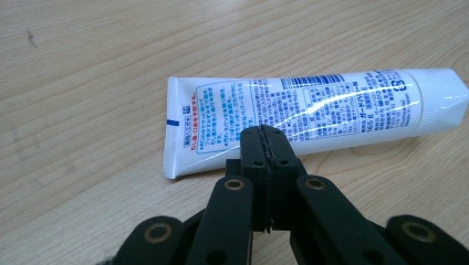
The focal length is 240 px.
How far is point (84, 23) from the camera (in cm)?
16.9
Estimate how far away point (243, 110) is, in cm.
12.8
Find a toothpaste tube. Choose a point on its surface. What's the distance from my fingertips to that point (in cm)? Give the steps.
Where the fingertips would meet: pixel (255, 148), depth ≈ 11.4 cm
Toothpaste tube: pixel (309, 118), depth ≈ 12.5 cm
Ahead = object depth - fingertip depth = 12.5 - 11.4 = 1.1 cm
Right of the fingertips ≈ 2.9 cm
Down from the fingertips ≈ -1.5 cm
Total distance = √(ahead² + right² + down²) = √(1.1² + 2.9² + (-1.5)²) = 3.4 cm
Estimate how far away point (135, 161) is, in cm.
13.2
